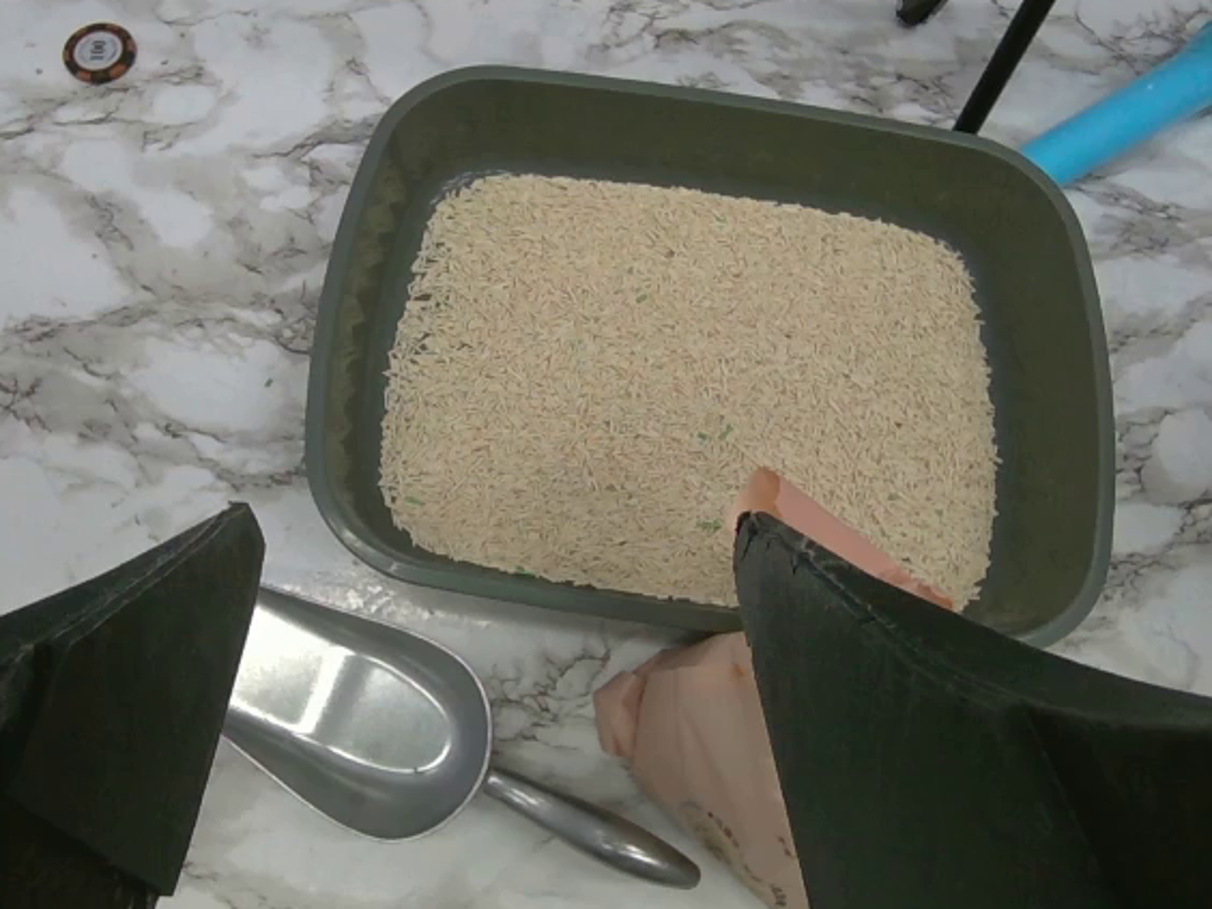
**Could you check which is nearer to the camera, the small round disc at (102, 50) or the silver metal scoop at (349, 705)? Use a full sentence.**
Comparing the small round disc at (102, 50) with the silver metal scoop at (349, 705), the nearer to the camera is the silver metal scoop.

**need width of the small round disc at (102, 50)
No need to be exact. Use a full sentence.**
The real width of the small round disc at (102, 50) is roughly 4cm.

